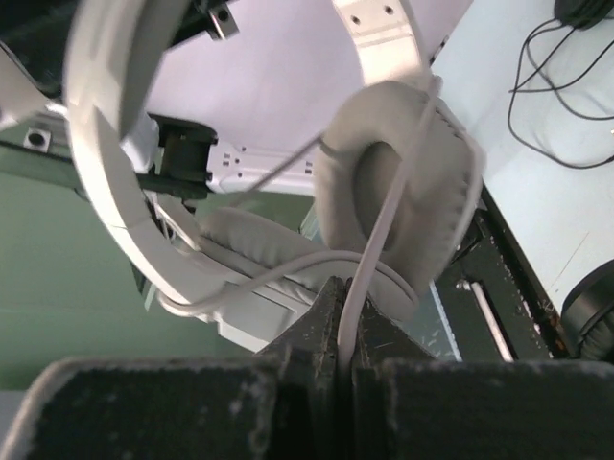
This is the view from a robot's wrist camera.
[request] What's the distance from my viewpoint to the spot at pixel (x=469, y=117) (millimetres)?
[reply] roughly 572 mm
[request] What's the distance from my viewpoint to the spot at pixel (x=295, y=22) (millimetres)?
[reply] roughly 693 mm
[request] What's the distance from my viewpoint to the spot at pixel (x=392, y=30) (millimetres)?
[reply] roughly 211 mm
